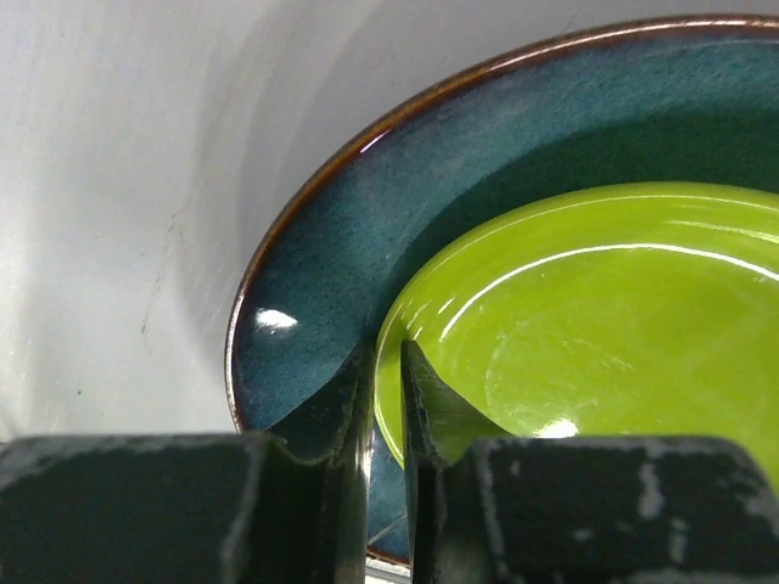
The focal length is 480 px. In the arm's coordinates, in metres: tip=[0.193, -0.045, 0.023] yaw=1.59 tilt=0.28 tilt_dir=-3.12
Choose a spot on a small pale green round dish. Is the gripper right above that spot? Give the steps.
Small pale green round dish: at (610, 309)
Going straight down, the gripper lands at: (386, 351)
Error right in the image ≈ 0.063 m
Error up in the image ≈ 0.020 m
Image right, in the arm's axes = (cos(yaw), sin(yaw)) = (cos(1.59), sin(1.59)) = (-0.019, 1.000)
Image up, in the arm's axes = (-sin(yaw), cos(yaw)) = (-1.000, -0.019)
Move = error right × image right + error up × image up = 0.063 × (-0.019, 1.000) + 0.020 × (-1.000, -0.019) = (-0.021, 0.063) m
Target = tip + move = (0.193, -0.045) + (-0.021, 0.063) = (0.172, 0.018) m
Distance to move = √((-0.021)² + 0.063²) = 0.066 m
Lined up (within 0.02 m)? 0.066 ≥ 0.02, so no
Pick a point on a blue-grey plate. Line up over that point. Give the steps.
Blue-grey plate: at (659, 100)
Going straight down, the gripper lands at: (386, 351)
Error right in the image ≈ 0.058 m
Error up in the image ≈ 0.077 m
Image right, in the arm's axes = (cos(yaw), sin(yaw)) = (cos(1.59), sin(1.59)) = (-0.019, 1.000)
Image up, in the arm's axes = (-sin(yaw), cos(yaw)) = (-1.000, -0.019)
Move = error right × image right + error up × image up = 0.058 × (-0.019, 1.000) + 0.077 × (-1.000, -0.019) = (-0.078, 0.057) m
Target = tip + move = (0.193, -0.045) + (-0.078, 0.057) = (0.115, 0.012) m
Distance to move = √((-0.078)² + 0.057²) = 0.097 m
Lined up before the move (within 0.02 m)? 0.097 ≥ 0.02, so no
